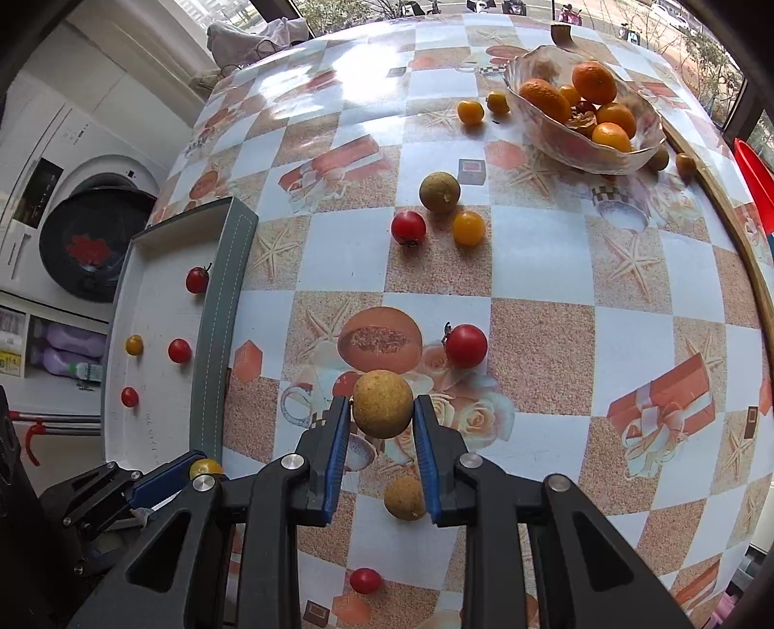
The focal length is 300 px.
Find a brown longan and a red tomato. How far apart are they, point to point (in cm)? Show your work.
Brown longan: pixel (383, 410), depth ≈ 10.9 cm
Red tomato: pixel (364, 580), depth ≈ 13.6 cm
Offset across the image ≈ 12.6 cm
Depth offset = 13.6 - 10.9 = 2.7 cm
Straight-line distance = √(offset across the image² + depth offset²) = √(12.6² + 2.7²) = 12.9 cm
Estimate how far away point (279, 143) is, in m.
0.254
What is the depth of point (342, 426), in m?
0.102
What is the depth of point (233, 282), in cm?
21.5
